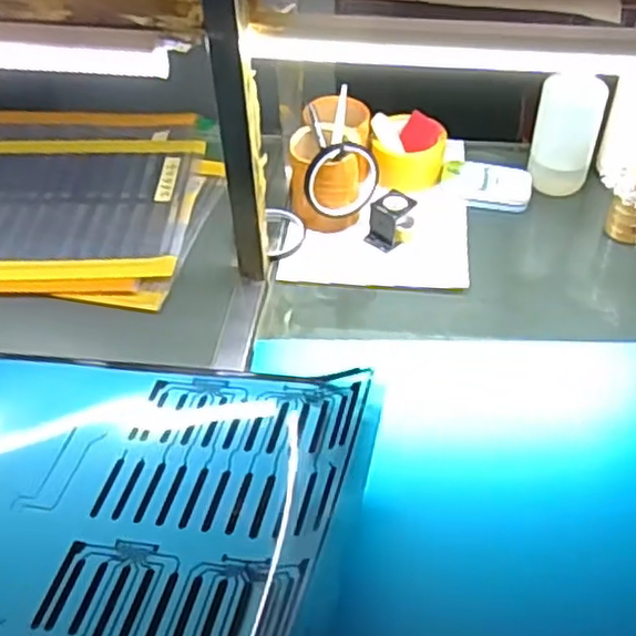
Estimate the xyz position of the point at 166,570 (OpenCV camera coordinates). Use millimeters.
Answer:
(-109, 182, 556)

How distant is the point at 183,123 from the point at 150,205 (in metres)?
0.197

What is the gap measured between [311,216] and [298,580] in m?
0.486

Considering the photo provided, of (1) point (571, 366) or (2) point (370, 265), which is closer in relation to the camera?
(1) point (571, 366)

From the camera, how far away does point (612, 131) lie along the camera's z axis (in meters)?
0.932

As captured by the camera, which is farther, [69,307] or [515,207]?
[515,207]

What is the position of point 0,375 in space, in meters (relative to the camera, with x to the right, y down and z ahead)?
(-0.307, 0.054, 0.739)

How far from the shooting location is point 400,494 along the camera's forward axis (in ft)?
2.407

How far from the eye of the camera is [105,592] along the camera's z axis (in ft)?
1.814

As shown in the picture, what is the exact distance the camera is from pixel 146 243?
88.9 centimetres

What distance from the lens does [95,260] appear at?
857 mm

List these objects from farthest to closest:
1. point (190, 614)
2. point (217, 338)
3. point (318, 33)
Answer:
point (217, 338) → point (318, 33) → point (190, 614)

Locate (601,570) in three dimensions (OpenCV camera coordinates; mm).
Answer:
(260, 231, 688)

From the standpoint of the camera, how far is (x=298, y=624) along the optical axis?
494mm

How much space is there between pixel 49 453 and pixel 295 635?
28.7cm

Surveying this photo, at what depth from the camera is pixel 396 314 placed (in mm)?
802

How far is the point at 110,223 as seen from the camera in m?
0.919

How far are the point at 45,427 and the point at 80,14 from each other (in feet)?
1.186

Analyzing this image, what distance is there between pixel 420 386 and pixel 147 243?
1.218 feet

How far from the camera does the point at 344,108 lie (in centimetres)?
86.0

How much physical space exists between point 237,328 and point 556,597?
0.406 m

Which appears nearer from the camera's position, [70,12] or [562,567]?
[70,12]

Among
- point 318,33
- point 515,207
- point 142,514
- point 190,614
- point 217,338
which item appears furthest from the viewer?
point 515,207
